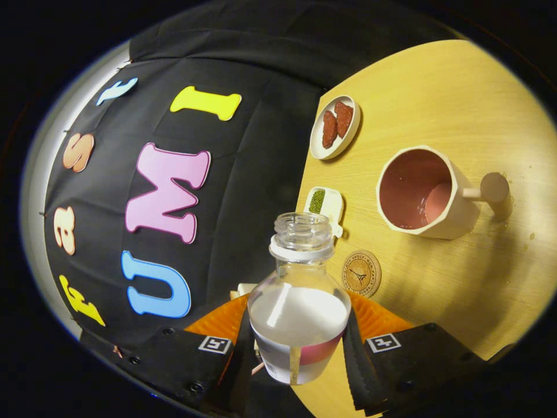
### Tell me how much more distant the surface at (191, 109) is than the surface at (420, 301). In cm, please.
47.2 cm

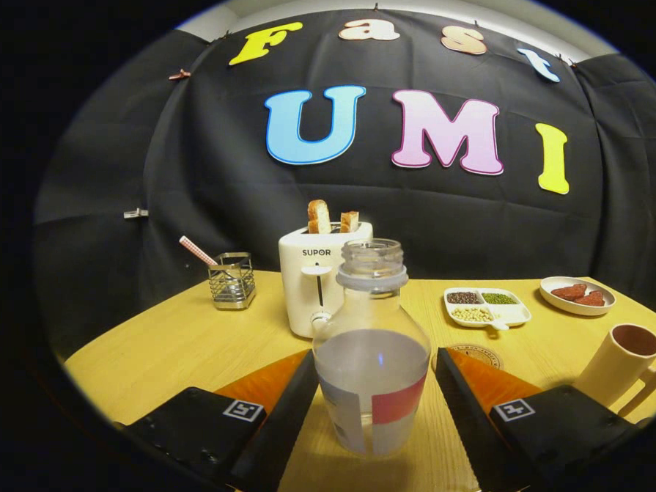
### Tell me how much more distant the surface at (322, 111) is than the surface at (384, 265). In cm, please.
51.5 cm

